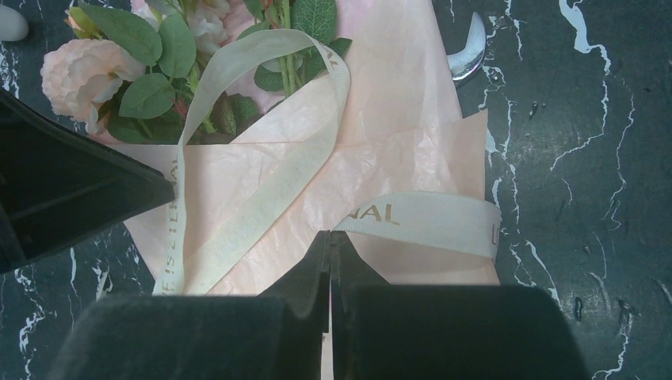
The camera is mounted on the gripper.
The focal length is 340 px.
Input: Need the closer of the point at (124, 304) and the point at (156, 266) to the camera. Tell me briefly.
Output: The point at (124, 304), it seems.
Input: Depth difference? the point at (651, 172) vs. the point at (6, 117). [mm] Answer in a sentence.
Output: The gap is 45 mm.
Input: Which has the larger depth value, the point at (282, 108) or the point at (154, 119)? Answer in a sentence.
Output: The point at (154, 119) is further away.
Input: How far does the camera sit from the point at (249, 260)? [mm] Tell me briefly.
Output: Looks like 233 mm.
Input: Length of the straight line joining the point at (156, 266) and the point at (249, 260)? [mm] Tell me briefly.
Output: Just about 65 mm.
